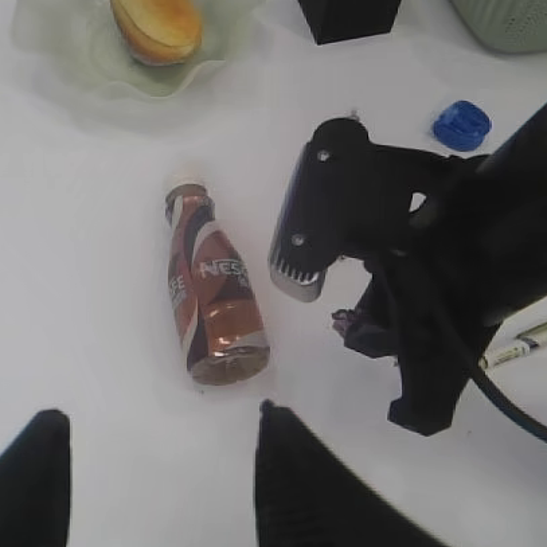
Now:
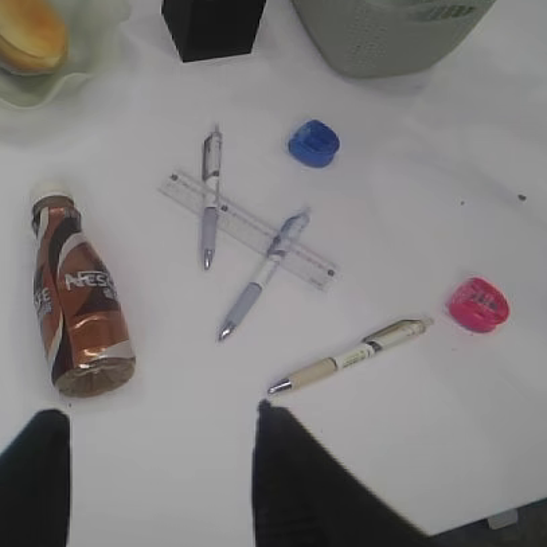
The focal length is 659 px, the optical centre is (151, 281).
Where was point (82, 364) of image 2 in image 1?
[217, 352]
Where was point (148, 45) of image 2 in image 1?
[281, 28]
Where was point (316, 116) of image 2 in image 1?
[464, 96]
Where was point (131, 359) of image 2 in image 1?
[265, 348]
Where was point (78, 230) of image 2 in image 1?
[212, 218]
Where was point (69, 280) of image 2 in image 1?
[203, 268]
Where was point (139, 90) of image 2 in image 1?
[271, 76]
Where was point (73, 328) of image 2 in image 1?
[208, 316]
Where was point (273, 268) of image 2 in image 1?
hidden
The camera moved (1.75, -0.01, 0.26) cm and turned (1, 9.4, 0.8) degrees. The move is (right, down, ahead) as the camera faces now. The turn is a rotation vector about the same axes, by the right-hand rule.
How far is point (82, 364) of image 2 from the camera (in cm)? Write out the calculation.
In image 1: (217, 352)
Lens distortion: small
With the camera's turn undone = (217, 352) rotated by (-1, -9.4, -0.8) degrees = (110, 363)
Parallax in x = 110 - 82 = 28 px
Pixels from centre = 110 - 151 = -41 px
Depth = (focal length × move right - pixels from centre × move ahead) / parallax = (659 × 1.75 - (-41) × 0.26) / 28 = (1153.25 - (-10.66)) / 28 = 1163.91 / 28 = 41.6 cm
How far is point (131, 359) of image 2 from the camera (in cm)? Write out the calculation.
In image 1: (265, 348)
Lens distortion: small
With the camera's turn undone = (265, 348) rotated by (-1, -9.4, -0.8) degrees = (157, 358)
Parallax in x = 157 - 131 = 26 px
Pixels from centre = 157 - 151 = 6 px
Depth = (focal length × move right - pixels from centre × move ahead) / parallax = (659 × 1.75 - 6 × 0.26) / 26 = (1153.25 - 1.56) / 26 = 1151.69 / 26 = 44.3 cm
